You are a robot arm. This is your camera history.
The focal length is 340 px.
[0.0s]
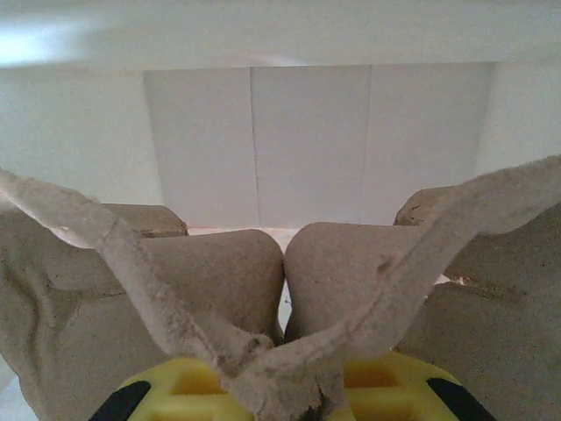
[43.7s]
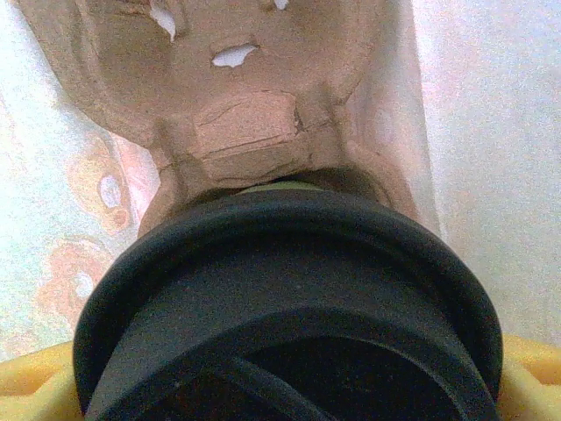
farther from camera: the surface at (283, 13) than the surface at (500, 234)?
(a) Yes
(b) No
b
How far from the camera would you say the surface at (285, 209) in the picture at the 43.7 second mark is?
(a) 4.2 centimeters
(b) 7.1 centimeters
b
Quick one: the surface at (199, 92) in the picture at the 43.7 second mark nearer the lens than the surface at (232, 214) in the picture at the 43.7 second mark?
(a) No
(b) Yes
a
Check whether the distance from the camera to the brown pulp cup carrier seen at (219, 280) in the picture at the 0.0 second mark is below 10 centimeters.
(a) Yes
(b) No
a
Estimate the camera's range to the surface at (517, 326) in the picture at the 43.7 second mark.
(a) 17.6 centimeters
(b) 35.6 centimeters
a
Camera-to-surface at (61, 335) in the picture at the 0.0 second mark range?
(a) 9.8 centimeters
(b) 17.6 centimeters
a
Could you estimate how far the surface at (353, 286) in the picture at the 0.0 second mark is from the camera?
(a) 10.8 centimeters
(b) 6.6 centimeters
b
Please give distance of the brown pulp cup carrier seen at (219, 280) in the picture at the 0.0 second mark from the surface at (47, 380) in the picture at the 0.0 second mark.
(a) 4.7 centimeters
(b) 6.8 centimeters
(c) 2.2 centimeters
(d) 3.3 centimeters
b
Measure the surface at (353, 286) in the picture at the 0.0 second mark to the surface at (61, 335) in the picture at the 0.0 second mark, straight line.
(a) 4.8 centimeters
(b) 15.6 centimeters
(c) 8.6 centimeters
c
